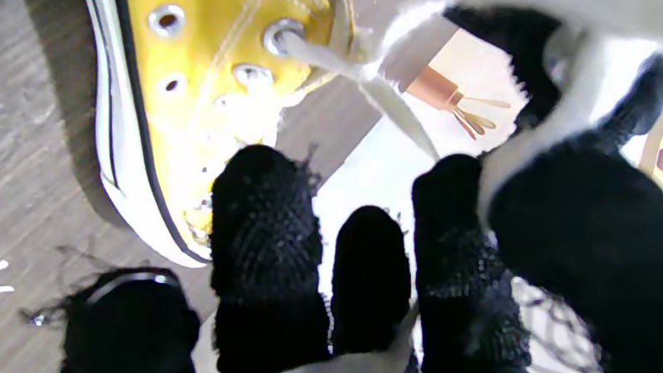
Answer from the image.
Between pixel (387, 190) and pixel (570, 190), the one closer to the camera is pixel (570, 190).
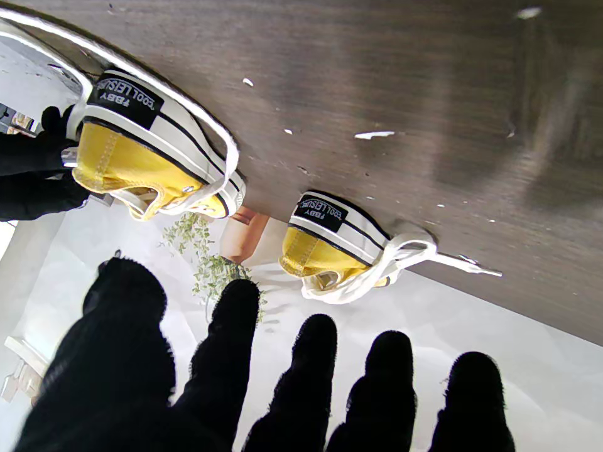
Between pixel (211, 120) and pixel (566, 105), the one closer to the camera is pixel (566, 105).
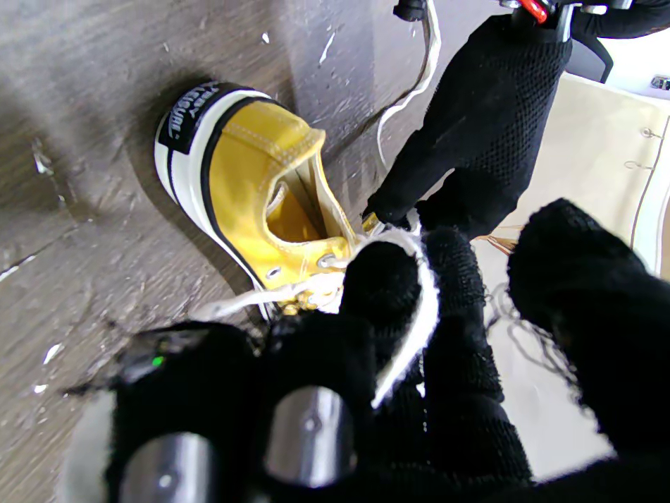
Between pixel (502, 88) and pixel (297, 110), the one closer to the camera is pixel (502, 88).
